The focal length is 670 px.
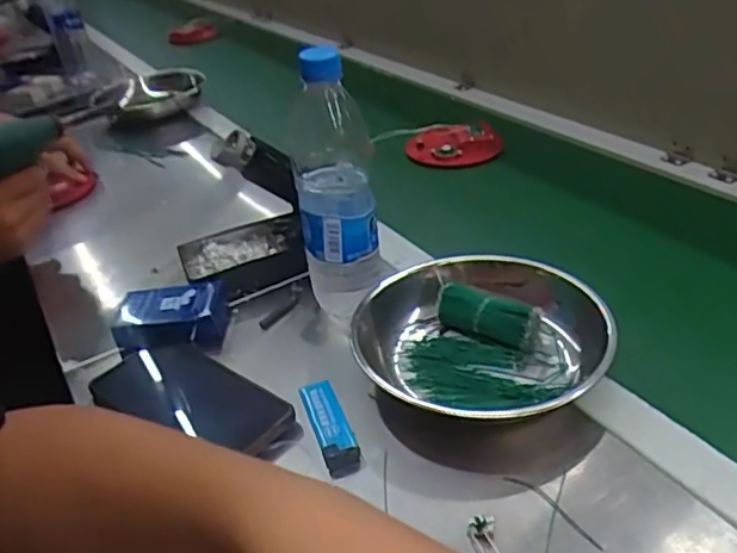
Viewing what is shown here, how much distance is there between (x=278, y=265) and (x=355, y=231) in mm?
138

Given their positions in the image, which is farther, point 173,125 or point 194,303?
point 173,125

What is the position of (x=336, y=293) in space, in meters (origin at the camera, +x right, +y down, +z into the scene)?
(-0.027, 0.015, 0.573)

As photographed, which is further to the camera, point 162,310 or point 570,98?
point 570,98

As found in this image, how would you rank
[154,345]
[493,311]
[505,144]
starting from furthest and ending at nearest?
[505,144] > [154,345] > [493,311]

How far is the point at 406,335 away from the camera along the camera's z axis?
0.554 metres

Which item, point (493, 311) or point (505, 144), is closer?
point (493, 311)

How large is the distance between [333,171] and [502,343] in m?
0.193

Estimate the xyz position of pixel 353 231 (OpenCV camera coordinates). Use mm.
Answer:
(-12, -35, 521)

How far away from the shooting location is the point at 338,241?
0.530 metres

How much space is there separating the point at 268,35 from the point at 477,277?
1.447 metres

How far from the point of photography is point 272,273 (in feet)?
2.077

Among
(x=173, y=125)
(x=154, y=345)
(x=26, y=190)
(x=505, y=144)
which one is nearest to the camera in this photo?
(x=154, y=345)

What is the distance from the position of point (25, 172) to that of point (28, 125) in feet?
0.532

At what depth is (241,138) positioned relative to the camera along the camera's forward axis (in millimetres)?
608

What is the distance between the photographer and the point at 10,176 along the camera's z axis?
27.98 inches

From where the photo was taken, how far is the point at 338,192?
21.17 inches

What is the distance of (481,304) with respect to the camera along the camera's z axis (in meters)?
0.524

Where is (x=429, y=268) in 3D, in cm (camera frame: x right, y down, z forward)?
(5.2, -0.7, 57.0)

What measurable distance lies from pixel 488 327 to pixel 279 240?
253 millimetres

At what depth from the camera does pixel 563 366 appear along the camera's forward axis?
0.496m

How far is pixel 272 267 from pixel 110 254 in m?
1.178

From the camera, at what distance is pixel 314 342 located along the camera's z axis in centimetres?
60.7
